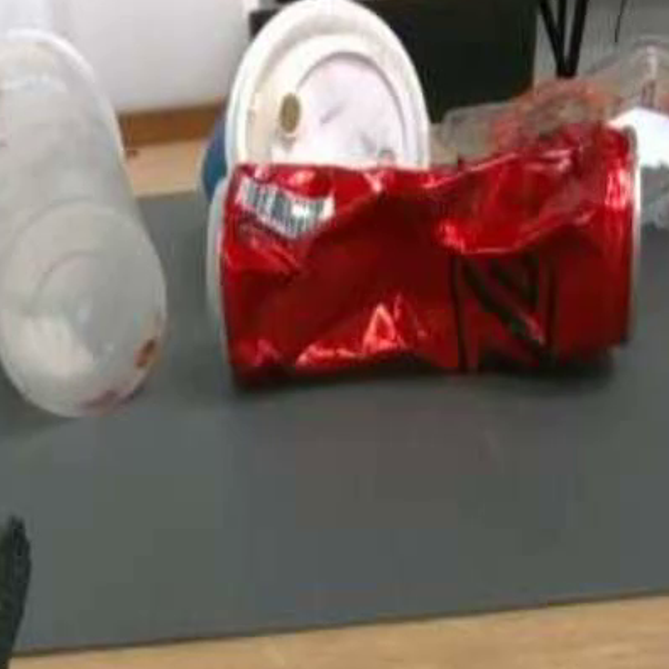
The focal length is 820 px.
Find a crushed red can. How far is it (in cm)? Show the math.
Pixel: (490, 262)
Endpoints: (210, 289), (638, 237)
Span in pixels = √((638 − 210)² + (289 − 237)²) = 431 px
True span ≈ 13.0 cm
Distance from the camera = focal length × true span / span in pixels = 820 × 13.0 / 431 = 24.7 cm
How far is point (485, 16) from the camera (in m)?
0.654
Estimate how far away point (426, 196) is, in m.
0.257
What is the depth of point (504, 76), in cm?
67.3
